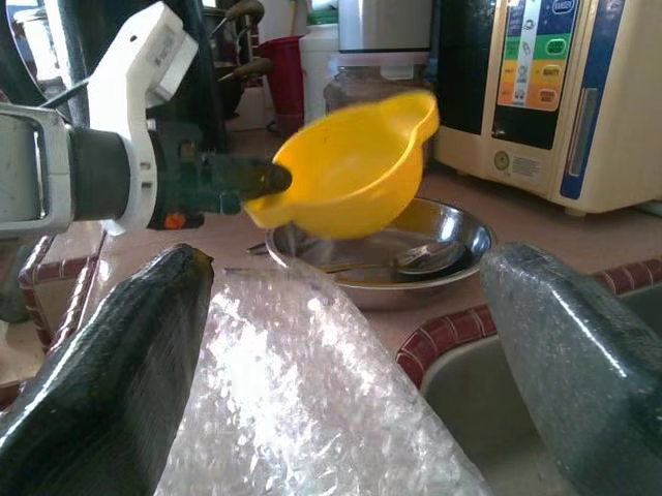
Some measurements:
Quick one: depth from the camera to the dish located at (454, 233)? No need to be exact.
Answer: 32 cm
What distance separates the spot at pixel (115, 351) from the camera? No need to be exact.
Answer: 6 cm
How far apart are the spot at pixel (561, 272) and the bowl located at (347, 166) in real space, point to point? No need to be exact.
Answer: 28 cm
